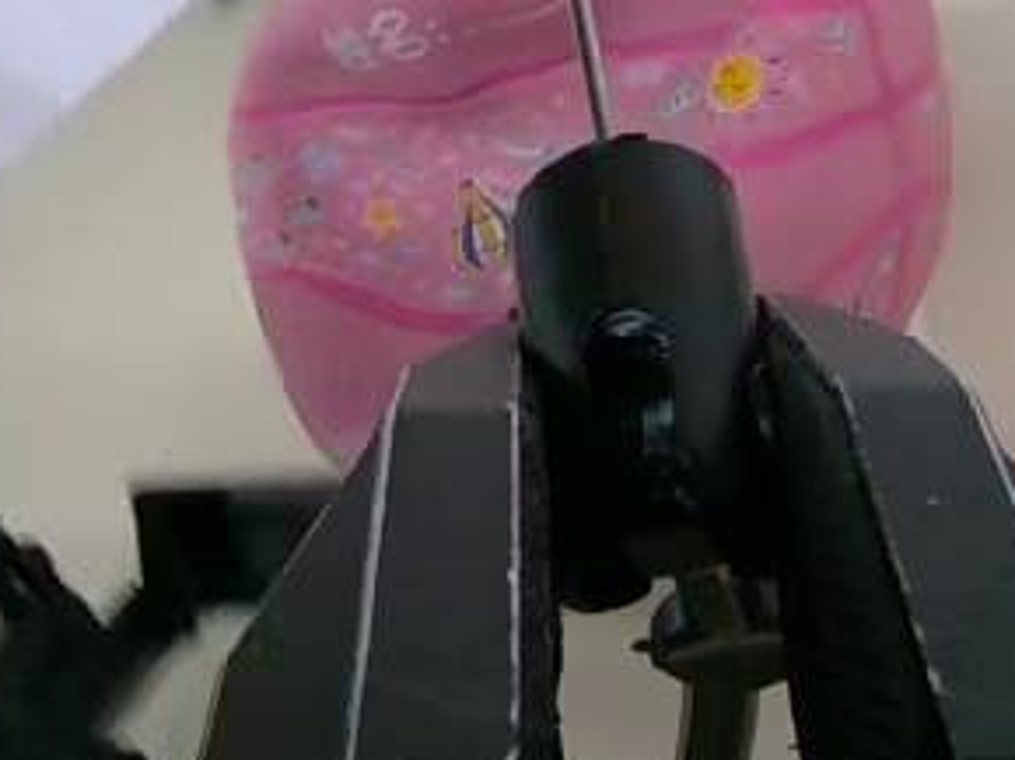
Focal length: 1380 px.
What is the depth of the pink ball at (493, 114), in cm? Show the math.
Real span ≈ 16.4 cm
Edges: (235, 178), (932, 8)
Span in pixels = √((932 - 235)² + (178 - 8)²) = 717 px
Depth = focal length · real span / span in pixels = 1380 · 16.4 / 717 = 31.6 cm
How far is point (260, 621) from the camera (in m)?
0.07
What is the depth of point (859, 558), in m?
0.07
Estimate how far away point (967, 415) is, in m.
0.08
